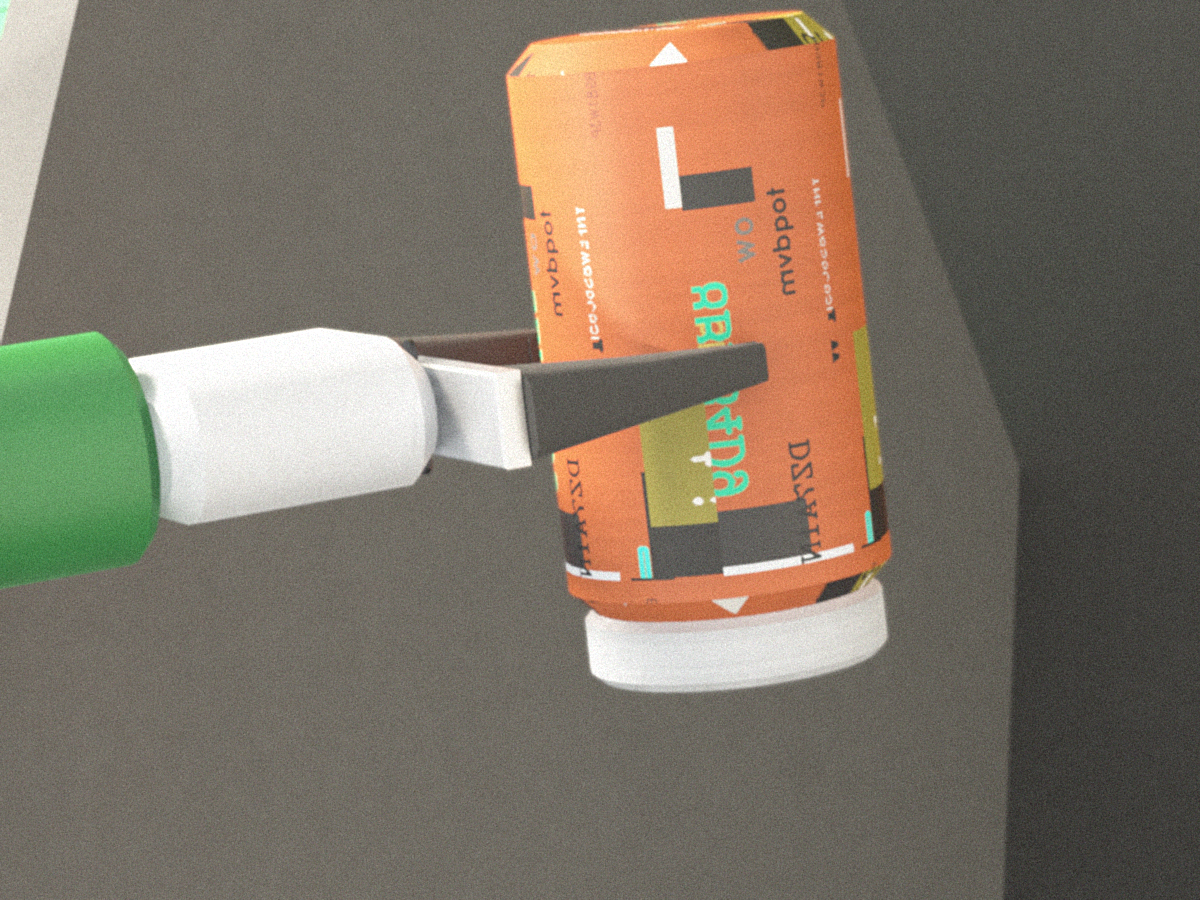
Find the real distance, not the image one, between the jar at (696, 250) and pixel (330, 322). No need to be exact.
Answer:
0.4 meters.
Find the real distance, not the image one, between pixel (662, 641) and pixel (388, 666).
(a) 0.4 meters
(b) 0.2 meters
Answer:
a
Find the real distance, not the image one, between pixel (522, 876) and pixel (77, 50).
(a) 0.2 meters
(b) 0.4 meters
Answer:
b
